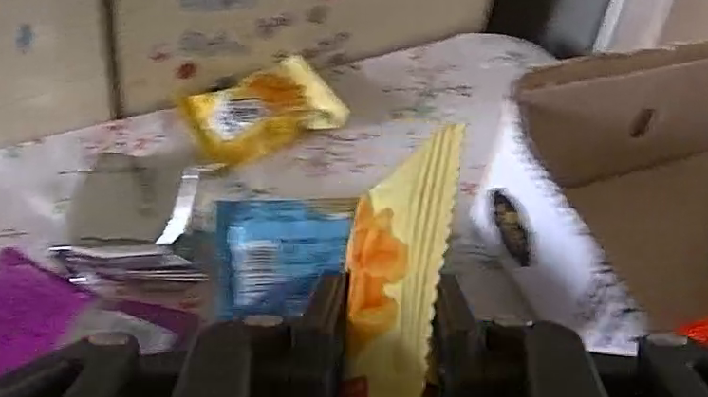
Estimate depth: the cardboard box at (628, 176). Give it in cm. 37.4 cm
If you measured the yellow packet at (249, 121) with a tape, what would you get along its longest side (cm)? 8.1 cm
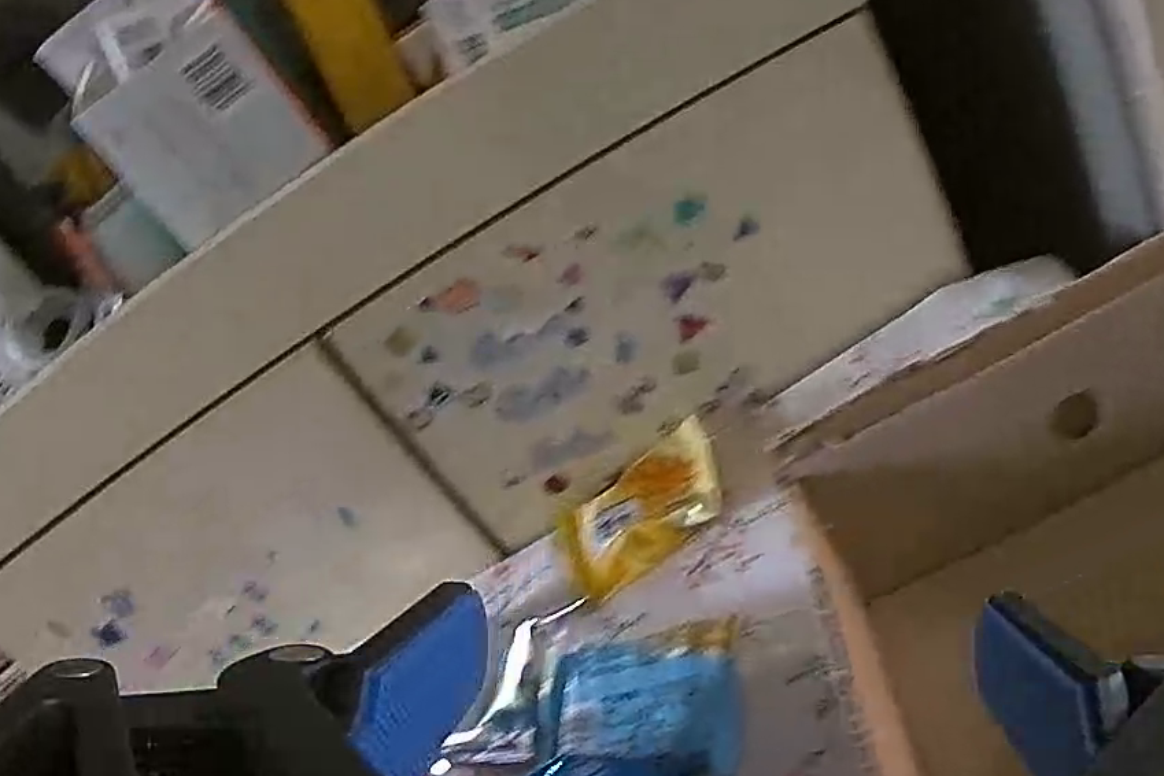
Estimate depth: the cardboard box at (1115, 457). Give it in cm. 32.3 cm
